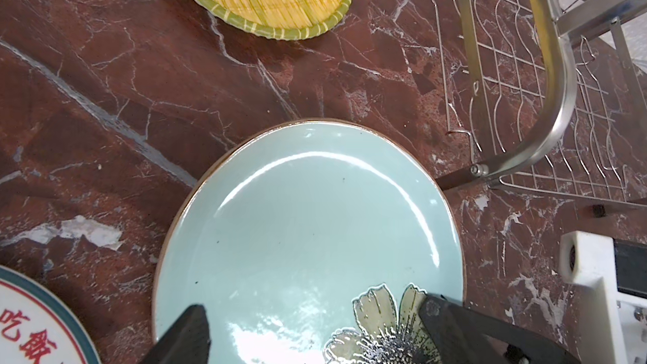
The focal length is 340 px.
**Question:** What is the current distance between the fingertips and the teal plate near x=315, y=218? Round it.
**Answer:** 14 cm

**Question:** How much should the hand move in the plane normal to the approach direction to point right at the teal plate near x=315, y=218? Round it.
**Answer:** left: 1 cm / down: 6 cm

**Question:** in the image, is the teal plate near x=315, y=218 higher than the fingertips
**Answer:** yes

